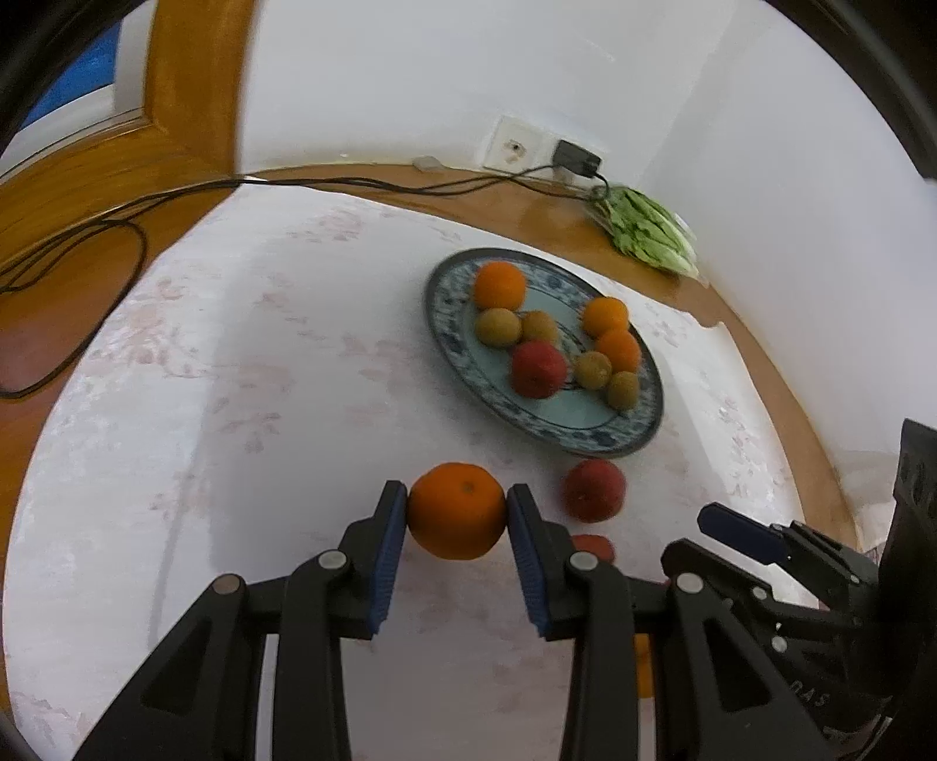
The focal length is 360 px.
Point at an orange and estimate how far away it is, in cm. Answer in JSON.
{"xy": [457, 511], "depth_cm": 11.1}
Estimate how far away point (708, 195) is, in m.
0.489
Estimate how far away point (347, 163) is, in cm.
34.4
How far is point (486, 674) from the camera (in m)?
0.113
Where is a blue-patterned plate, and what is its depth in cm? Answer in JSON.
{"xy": [574, 421], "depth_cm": 19.9}
